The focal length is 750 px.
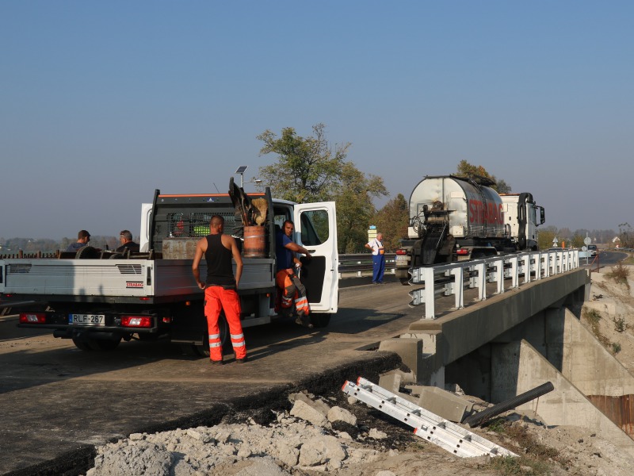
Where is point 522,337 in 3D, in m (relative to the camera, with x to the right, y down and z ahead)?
(6.27, 3.03, 22.75)

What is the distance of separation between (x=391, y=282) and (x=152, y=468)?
2347 centimetres

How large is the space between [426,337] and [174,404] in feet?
13.8

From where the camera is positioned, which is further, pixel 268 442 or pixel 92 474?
pixel 268 442

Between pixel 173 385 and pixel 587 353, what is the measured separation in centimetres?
1976

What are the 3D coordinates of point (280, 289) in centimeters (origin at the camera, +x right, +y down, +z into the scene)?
(-53, 75, 1093)

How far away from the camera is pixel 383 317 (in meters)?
14.1

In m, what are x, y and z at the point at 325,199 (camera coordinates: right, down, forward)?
(0.47, -2.19, 42.59)

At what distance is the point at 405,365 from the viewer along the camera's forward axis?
8977 mm

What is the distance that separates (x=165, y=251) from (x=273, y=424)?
15.9 ft

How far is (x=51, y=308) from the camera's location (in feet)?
29.2

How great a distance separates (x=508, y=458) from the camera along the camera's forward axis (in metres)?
5.68

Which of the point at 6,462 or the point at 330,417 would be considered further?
the point at 330,417

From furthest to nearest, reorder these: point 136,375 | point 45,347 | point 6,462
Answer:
point 45,347
point 136,375
point 6,462

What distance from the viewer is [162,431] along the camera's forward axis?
5.49 m

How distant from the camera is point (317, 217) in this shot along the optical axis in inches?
492

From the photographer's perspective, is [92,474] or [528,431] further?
[528,431]

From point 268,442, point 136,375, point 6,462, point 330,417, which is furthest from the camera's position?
point 136,375

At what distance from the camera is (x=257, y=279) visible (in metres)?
9.97

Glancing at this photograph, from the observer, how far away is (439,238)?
79.1ft

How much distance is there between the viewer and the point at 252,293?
9.77 meters

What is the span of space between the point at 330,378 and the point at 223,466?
9.66ft

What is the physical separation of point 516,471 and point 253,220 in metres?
6.22
